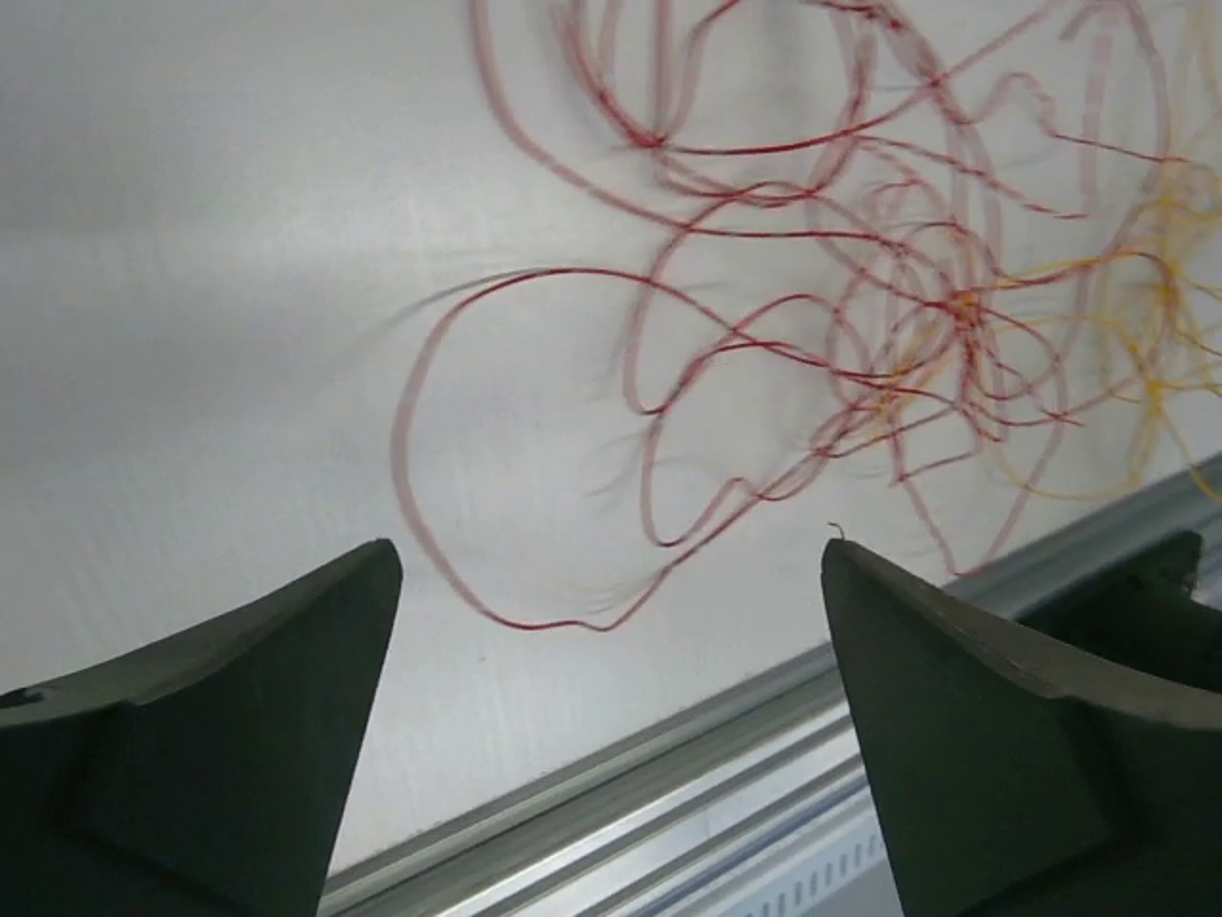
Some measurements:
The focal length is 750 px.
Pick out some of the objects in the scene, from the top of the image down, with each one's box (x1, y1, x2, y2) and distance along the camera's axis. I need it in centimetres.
- red thread: [391, 0, 1170, 632], 32.7 cm
- yellow thread: [876, 0, 1222, 502], 41.5 cm

